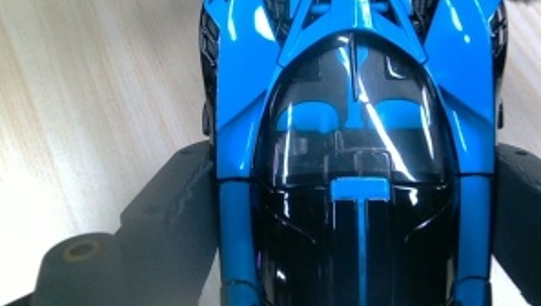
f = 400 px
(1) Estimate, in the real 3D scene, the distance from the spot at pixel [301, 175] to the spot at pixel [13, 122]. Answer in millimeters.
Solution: 152 mm.
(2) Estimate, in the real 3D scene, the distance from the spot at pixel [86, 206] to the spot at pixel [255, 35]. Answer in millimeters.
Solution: 114 mm.
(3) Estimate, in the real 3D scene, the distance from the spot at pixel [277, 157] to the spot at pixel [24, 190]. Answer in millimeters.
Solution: 133 mm.
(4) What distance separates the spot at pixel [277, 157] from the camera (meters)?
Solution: 0.076 m.
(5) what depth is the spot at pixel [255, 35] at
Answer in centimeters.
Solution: 8.0 cm.
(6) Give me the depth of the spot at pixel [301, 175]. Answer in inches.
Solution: 2.9 in.
